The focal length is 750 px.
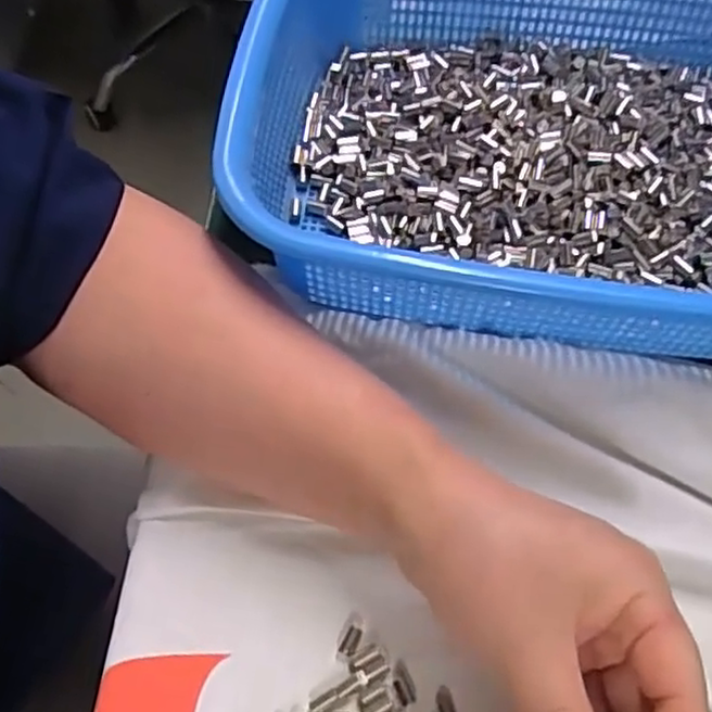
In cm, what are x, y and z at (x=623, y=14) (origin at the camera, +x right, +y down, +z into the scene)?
(13.5, -17.3, 38.8)

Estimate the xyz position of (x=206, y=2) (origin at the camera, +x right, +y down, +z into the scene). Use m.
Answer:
(-0.275, -0.647, 1.382)

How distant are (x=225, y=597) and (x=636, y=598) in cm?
15.4

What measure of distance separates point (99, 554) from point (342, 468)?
256mm

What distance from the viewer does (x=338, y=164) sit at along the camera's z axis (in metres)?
0.376

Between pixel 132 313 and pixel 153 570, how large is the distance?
10.6cm

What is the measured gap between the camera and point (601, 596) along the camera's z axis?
23.1 centimetres

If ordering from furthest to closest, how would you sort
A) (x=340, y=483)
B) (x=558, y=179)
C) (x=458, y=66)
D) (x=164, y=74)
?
1. (x=164, y=74)
2. (x=458, y=66)
3. (x=558, y=179)
4. (x=340, y=483)

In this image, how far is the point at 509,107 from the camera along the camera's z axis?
1.224 feet

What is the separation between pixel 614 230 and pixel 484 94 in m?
0.096

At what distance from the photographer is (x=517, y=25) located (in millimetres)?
402

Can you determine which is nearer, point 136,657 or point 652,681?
point 652,681

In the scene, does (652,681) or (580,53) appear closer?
(652,681)

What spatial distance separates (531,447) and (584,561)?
0.254ft

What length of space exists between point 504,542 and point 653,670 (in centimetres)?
5.6

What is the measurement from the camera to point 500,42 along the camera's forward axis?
0.400 meters

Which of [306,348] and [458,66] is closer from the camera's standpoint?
[306,348]

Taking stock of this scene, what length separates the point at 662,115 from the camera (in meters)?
0.378

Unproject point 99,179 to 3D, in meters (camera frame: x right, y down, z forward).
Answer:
(-0.101, -0.070, 0.296)

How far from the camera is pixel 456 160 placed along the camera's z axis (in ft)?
1.195

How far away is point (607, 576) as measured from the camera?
0.766 ft

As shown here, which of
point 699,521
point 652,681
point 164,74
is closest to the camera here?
point 652,681

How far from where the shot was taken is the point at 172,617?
0.295 meters
